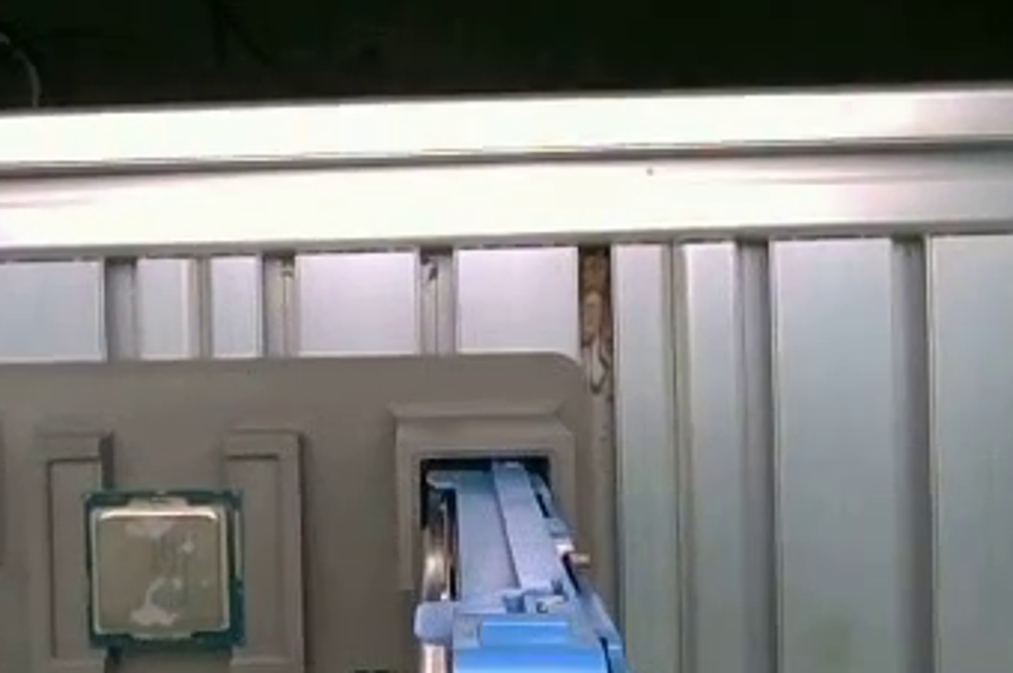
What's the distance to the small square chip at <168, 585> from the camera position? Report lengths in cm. 28
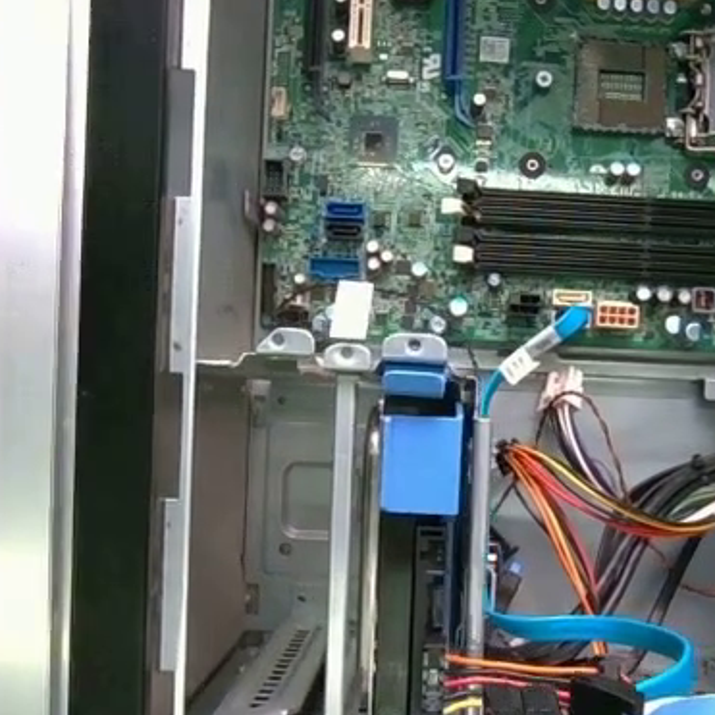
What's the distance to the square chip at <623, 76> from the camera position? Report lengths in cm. 35
